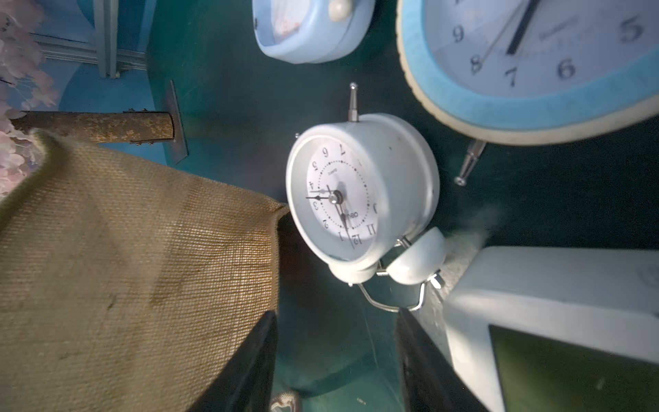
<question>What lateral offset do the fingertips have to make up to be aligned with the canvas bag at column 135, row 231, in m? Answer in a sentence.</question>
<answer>The arm's lateral step to align the jaws with the canvas bag at column 135, row 231 is 0.130 m left.</answer>
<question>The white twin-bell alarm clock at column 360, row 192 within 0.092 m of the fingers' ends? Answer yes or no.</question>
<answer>yes</answer>
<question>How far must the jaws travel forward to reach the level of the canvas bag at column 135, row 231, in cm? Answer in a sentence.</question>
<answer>The approach-axis offset between the TCP and the canvas bag at column 135, row 231 is 6.5 cm.</answer>
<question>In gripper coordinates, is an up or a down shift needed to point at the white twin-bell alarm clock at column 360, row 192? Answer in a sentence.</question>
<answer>In the gripper's frame, the vertical direction toward the white twin-bell alarm clock at column 360, row 192 is up.</answer>
